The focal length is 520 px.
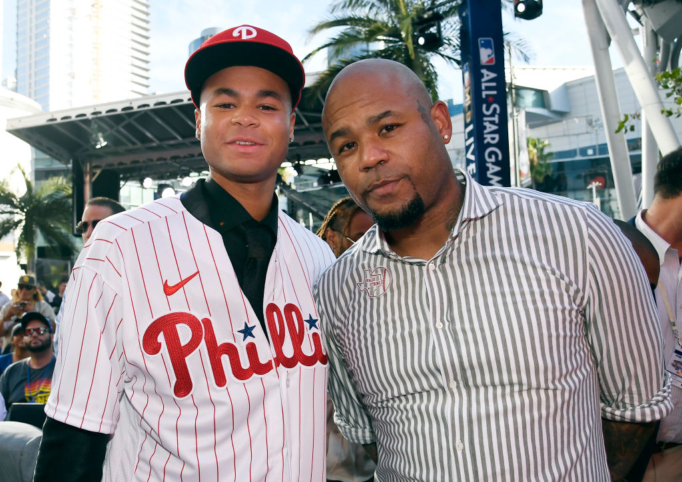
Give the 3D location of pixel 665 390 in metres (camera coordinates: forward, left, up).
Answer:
(1.85, -1.15, -0.53)

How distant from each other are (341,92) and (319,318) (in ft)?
2.86

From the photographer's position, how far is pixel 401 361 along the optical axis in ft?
5.90

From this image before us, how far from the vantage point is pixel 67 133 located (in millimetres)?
17641

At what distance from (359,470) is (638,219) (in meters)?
2.19

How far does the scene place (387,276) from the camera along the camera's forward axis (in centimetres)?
194

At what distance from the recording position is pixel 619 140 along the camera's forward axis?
10648 mm

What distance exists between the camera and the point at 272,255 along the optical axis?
1.87 meters

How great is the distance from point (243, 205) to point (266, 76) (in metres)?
0.48

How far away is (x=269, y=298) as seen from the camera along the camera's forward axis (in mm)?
1779

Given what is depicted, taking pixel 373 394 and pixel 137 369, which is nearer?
pixel 137 369

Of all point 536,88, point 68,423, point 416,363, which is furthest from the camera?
point 536,88

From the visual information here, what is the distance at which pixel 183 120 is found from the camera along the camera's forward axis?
54.3ft

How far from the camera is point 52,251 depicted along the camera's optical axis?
25688 millimetres

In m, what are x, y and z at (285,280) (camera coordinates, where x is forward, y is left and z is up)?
(1.90, 0.20, -0.14)

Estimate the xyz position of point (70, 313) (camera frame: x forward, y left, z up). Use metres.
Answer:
(1.53, 0.79, -0.21)

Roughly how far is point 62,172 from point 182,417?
55558 mm

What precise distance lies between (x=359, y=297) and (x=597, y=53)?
11.3 meters

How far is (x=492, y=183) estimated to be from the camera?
7410 millimetres

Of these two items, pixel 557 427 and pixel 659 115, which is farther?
pixel 659 115

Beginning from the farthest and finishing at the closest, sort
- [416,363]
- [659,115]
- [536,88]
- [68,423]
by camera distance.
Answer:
[536,88]
[659,115]
[416,363]
[68,423]

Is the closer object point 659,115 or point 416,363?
point 416,363

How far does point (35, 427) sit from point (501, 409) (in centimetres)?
221
